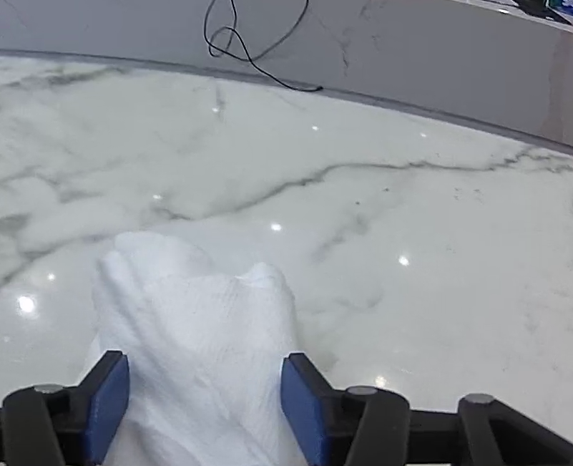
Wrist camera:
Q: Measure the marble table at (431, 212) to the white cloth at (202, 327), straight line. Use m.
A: That's roughly 0.178 m.
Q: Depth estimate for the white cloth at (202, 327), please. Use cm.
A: Roughly 13.8 cm from the viewpoint.
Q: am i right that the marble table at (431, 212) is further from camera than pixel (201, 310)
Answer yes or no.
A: Yes
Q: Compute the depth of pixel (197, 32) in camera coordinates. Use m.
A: Approximately 1.368 m.
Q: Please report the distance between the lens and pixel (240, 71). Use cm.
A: Depth: 141.0 cm.
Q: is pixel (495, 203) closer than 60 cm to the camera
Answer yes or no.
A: Yes
